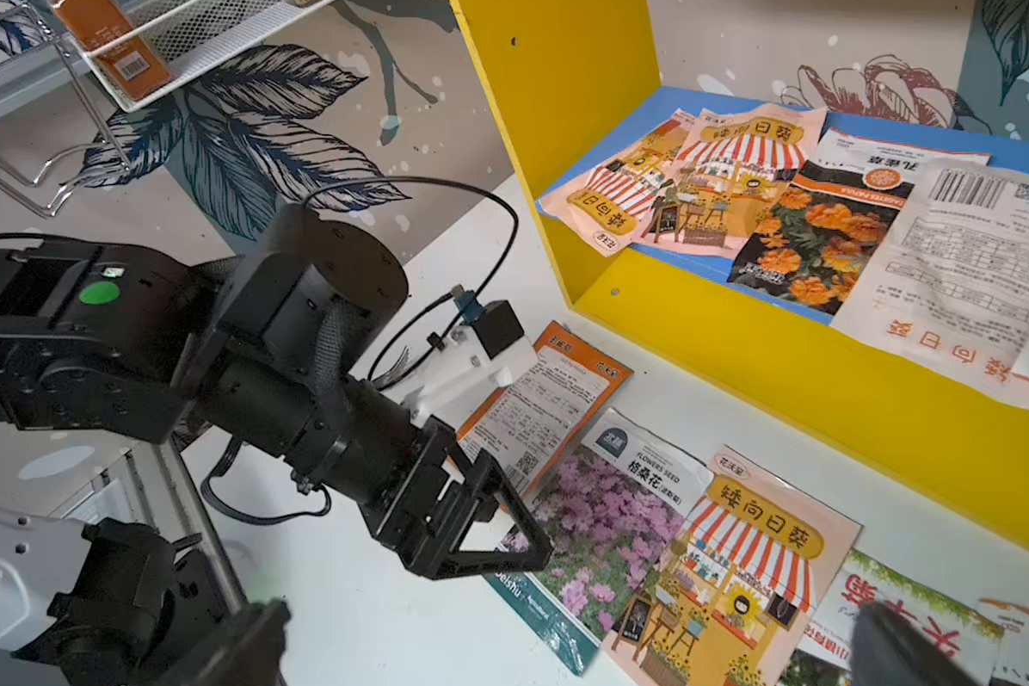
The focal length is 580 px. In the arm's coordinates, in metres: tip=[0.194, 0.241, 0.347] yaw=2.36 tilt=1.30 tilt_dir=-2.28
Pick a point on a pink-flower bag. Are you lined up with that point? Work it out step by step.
Pink-flower bag: at (600, 532)
Going straight down, the gripper lands: below the picture
Offset right in the picture ≈ -0.054 m
Offset up in the picture ≈ 0.187 m
Picture right, in the arm's axes = (cos(yaw), sin(yaw)) = (cos(2.36), sin(2.36)) = (-0.710, 0.704)
Picture up, in the arm's axes = (-sin(yaw), cos(yaw)) = (-0.704, -0.710)
Move = offset right * picture right + offset up * picture up = -0.054 * (-0.710, 0.704) + 0.187 * (-0.704, -0.710) = (-0.093, -0.171) m
New position = tip + move = (0.194, 0.241) + (-0.093, -0.171) = (0.101, 0.070) m
Distance to move = sqrt((-0.093)^2 + (-0.171)^2) = 0.195 m
Lined up (within 0.02 m)? 0.195 >= 0.02, so no
